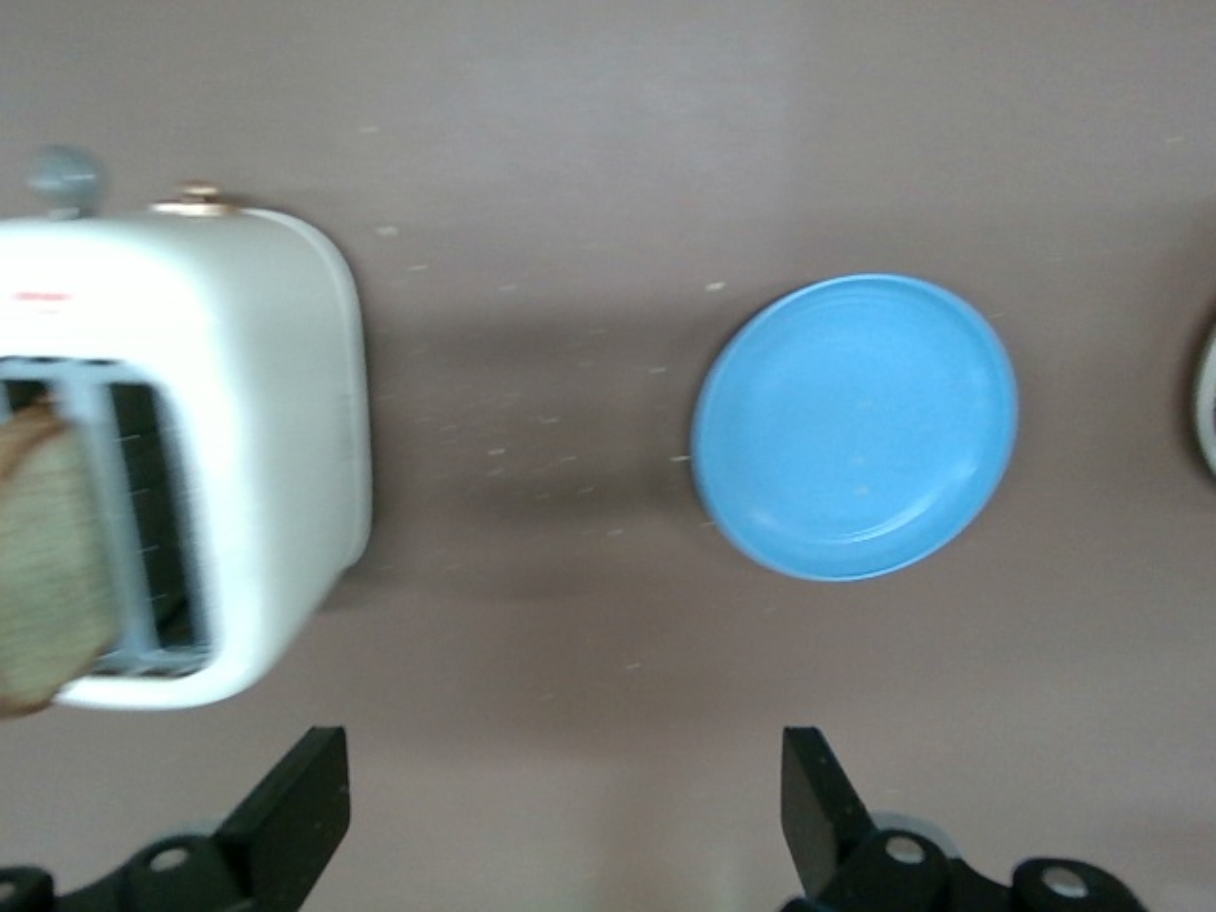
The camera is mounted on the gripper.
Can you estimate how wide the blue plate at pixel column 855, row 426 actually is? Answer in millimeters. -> 201 mm.
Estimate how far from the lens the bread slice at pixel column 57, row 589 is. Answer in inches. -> 11.7 in.
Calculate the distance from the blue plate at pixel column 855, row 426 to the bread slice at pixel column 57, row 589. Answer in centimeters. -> 42.7 cm.
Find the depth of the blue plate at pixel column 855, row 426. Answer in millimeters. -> 473 mm.
